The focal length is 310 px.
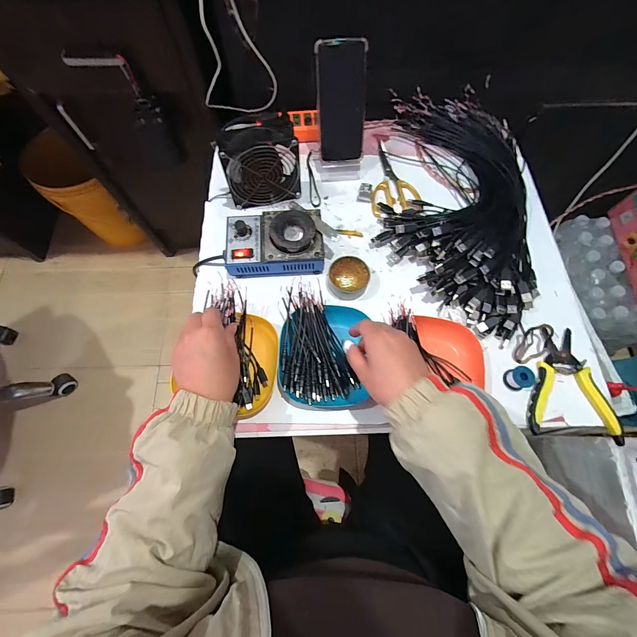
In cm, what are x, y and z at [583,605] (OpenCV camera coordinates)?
(20.3, 22.0, 23.7)

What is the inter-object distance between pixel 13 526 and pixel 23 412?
294 millimetres

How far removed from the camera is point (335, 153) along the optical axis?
552mm

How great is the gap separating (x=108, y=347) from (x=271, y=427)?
819 mm

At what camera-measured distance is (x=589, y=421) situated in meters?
0.423

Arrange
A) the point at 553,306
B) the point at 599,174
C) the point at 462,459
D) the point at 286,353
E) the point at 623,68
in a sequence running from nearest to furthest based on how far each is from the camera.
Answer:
the point at 462,459 < the point at 286,353 < the point at 553,306 < the point at 623,68 < the point at 599,174

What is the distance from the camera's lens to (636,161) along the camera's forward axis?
739mm

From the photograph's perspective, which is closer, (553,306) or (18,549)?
(553,306)

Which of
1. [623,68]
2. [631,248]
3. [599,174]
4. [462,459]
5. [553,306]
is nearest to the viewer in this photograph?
[462,459]

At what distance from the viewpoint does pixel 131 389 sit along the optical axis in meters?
0.960

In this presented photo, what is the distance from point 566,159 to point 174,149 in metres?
0.866

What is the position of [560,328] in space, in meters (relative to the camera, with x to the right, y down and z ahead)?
(0.367, 0.015, 0.469)

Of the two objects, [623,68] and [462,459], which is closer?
[462,459]

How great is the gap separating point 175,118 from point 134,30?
0.456 ft

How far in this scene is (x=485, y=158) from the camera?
536 mm

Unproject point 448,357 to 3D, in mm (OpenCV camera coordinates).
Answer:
(187, 56, 444)

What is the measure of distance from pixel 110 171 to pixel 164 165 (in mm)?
163

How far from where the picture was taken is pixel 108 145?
0.683 m

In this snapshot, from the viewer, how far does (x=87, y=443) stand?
912mm

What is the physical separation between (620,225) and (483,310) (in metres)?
0.731

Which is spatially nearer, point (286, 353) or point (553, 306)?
point (286, 353)

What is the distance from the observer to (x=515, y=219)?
19.00 inches

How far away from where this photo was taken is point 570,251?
88.4 centimetres
